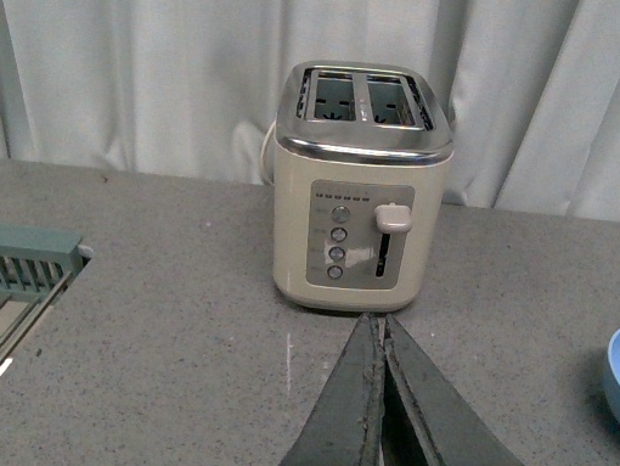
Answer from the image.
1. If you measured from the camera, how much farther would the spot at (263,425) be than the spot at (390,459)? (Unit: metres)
0.292 metres
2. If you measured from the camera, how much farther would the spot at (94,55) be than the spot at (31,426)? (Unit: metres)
0.270 metres
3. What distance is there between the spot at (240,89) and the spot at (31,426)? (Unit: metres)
0.449 metres
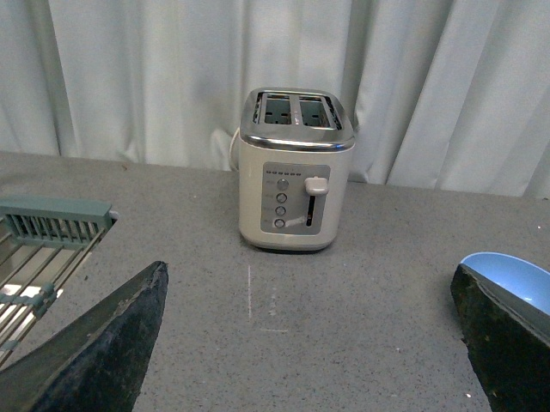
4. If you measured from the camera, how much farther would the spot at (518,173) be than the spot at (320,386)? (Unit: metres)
0.338 metres
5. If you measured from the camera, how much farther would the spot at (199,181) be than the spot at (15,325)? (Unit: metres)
0.274 metres
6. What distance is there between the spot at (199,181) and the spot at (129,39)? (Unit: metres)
0.289 metres
